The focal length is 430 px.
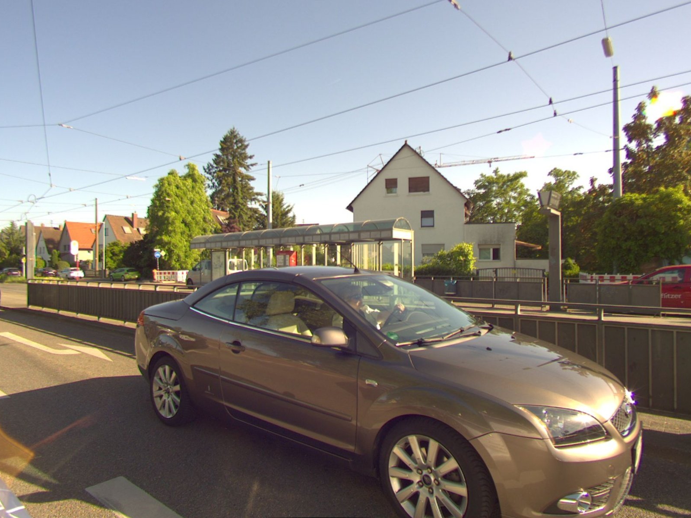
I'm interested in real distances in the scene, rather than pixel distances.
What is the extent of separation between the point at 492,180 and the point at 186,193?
36.8m

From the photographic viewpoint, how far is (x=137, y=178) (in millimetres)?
35860

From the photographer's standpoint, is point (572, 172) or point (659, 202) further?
point (572, 172)

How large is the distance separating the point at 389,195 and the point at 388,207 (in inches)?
40.9

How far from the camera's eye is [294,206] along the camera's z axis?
6473cm

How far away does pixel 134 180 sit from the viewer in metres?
35.7

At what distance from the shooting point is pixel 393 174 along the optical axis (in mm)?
36829

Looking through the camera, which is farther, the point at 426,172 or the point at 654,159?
the point at 426,172

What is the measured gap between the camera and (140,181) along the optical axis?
36156mm

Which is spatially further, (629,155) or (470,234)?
(470,234)

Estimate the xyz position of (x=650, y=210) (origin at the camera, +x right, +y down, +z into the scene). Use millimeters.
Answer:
(12919, -2032, 19013)

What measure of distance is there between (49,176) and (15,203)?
946 cm

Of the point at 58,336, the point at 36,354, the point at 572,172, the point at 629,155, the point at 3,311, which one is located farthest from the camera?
the point at 572,172

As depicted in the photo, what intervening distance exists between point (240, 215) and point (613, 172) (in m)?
41.6

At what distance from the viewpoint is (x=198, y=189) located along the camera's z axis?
1911 inches

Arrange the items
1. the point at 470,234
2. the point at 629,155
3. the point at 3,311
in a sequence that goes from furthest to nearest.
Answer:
the point at 470,234 > the point at 629,155 > the point at 3,311

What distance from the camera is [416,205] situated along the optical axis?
36.4 m

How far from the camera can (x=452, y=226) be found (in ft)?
117

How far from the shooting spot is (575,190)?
43.3 metres

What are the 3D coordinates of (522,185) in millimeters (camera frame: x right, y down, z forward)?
(22479, -9082, 56076)

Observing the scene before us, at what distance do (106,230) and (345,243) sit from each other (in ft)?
215

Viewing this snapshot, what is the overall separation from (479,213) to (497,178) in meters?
5.04

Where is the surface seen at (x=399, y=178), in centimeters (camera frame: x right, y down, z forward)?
(456, -661, 3672)
